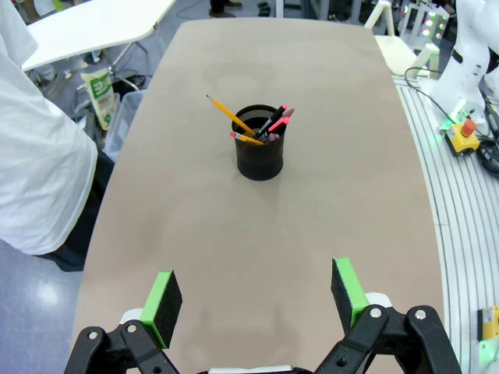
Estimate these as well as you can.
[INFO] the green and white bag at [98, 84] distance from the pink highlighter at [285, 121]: 165.4 cm
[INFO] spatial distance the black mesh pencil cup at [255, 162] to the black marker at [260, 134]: 5.0 cm
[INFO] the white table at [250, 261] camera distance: 41.9 cm
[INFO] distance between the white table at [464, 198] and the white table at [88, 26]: 144.2 cm
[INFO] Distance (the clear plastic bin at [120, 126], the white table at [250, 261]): 160.1 cm
